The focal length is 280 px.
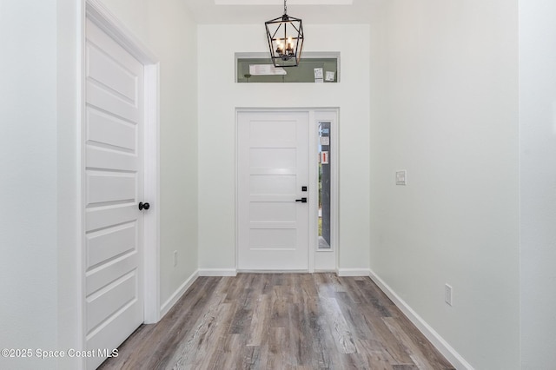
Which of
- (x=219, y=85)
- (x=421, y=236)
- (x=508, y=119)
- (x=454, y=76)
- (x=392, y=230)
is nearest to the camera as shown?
(x=508, y=119)

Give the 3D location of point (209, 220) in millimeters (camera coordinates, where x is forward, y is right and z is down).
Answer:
(3275, -802, 414)

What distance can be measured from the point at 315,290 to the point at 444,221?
1.49m

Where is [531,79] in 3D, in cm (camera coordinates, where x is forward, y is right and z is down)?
(121, 110, -46)

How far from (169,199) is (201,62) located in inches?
68.2

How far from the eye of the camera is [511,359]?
1.27m

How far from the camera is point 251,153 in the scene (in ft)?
11.1

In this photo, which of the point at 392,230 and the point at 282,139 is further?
the point at 282,139

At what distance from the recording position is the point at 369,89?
3252 mm

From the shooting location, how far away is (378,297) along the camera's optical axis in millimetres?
2666

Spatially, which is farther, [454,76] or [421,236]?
[421,236]

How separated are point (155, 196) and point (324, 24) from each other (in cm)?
269

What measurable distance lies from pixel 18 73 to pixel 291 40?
5.80 ft

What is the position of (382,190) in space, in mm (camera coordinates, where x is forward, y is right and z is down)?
(2881, 1083, 58)

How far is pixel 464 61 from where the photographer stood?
1.60 m

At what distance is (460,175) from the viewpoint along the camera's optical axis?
163 centimetres

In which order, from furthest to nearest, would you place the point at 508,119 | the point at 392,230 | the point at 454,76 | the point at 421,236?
1. the point at 392,230
2. the point at 421,236
3. the point at 454,76
4. the point at 508,119

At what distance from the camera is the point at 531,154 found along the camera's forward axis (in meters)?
1.22

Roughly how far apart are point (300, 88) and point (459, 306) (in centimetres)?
260

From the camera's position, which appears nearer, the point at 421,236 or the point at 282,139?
the point at 421,236

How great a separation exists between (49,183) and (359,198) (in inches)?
112

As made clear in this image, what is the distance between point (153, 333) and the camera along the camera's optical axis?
6.61ft

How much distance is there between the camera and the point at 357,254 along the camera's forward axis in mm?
3283
